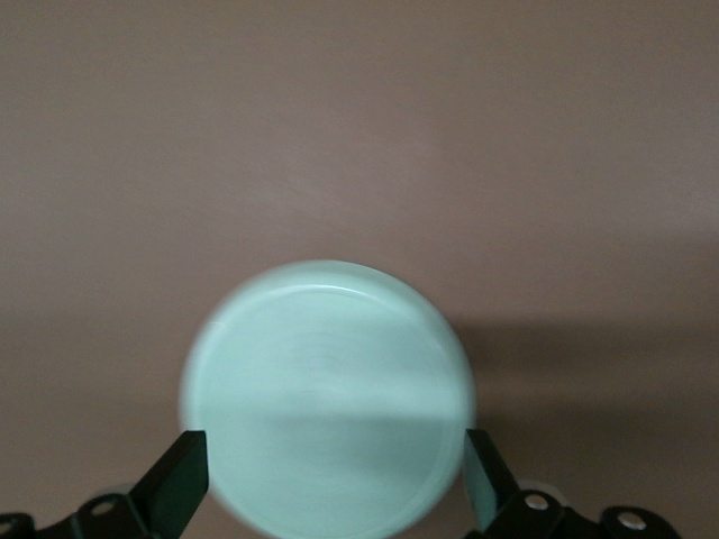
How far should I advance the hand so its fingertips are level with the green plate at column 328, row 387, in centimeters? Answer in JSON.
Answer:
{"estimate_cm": 8.5}
